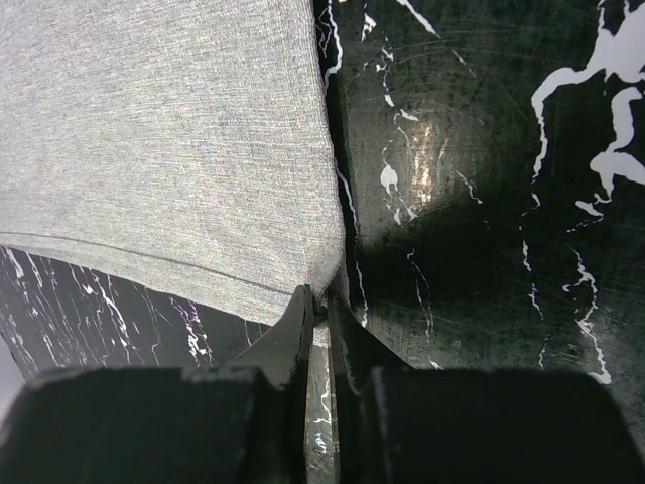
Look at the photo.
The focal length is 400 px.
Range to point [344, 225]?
136mm.
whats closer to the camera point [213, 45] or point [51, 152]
Point [213, 45].
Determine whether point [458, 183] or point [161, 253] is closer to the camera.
Point [458, 183].
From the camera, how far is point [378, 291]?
140mm.
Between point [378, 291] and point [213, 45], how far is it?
103mm.
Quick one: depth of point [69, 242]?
269mm.
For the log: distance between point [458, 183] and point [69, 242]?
268mm.
